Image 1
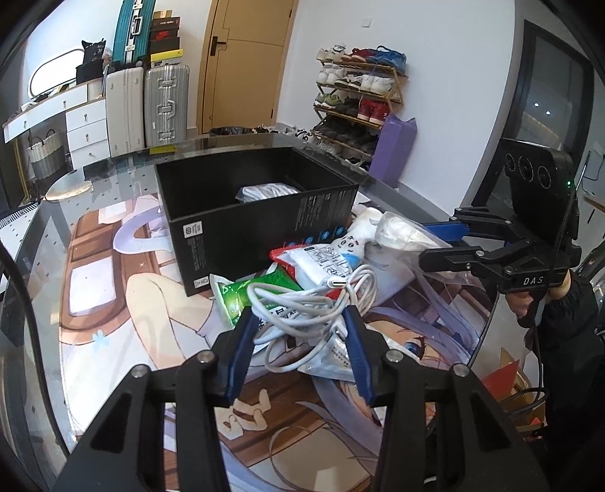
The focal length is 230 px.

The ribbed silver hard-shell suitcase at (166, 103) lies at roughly 1.223 metres from the camera.
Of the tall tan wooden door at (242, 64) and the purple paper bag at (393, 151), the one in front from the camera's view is the purple paper bag.
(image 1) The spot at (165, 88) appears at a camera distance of 1.139 metres.
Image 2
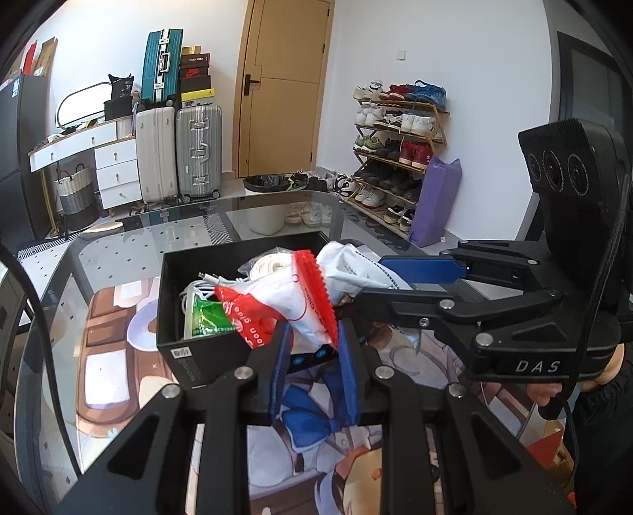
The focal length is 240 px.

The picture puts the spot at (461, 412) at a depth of 0.055 metres.
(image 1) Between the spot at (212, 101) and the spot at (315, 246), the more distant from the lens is the spot at (212, 101).
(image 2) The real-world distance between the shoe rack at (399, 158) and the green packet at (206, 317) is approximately 1.578 metres.
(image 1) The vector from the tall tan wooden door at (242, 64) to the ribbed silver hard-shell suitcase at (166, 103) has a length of 1.016 metres.
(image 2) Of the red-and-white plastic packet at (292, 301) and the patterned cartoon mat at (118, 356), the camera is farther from the patterned cartoon mat.
